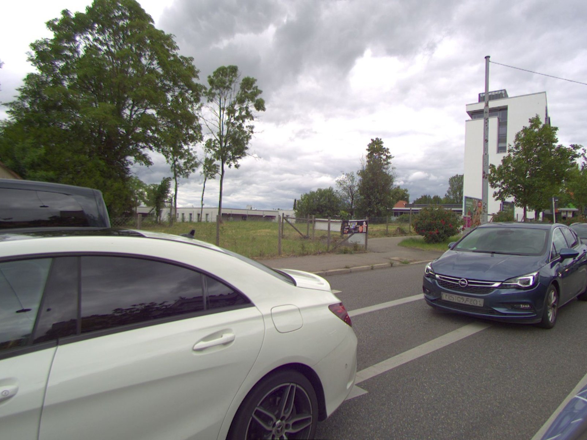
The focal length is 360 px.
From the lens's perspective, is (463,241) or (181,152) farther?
(181,152)

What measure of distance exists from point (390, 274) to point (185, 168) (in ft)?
109

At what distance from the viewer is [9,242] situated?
150 cm

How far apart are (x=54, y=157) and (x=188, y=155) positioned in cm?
1781

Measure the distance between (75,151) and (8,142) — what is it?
125 inches

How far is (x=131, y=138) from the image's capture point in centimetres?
2507

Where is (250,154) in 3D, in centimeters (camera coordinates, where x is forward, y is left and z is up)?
(3405, 407, 591)

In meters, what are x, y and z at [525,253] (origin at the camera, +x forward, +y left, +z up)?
(5.47, -3.49, -0.48)

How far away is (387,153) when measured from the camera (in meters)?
64.5

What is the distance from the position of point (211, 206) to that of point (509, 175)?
150 feet

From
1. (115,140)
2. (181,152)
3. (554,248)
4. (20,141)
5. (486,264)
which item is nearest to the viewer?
(486,264)

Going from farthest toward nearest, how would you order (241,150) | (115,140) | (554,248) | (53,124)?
(241,150), (115,140), (53,124), (554,248)

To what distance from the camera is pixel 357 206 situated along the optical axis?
58.6m

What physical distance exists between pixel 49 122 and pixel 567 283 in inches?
1063

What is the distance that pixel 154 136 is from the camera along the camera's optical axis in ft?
93.0

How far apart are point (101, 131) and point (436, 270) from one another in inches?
972

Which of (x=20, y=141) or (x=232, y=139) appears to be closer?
(x=20, y=141)

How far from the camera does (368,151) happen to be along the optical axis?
66.0 metres

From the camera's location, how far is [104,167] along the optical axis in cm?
2295

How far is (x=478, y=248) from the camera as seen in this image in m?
6.01

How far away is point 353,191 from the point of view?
6064 centimetres

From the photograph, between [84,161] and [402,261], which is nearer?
[402,261]

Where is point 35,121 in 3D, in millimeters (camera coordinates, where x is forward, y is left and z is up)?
(23252, 16490, 6095)
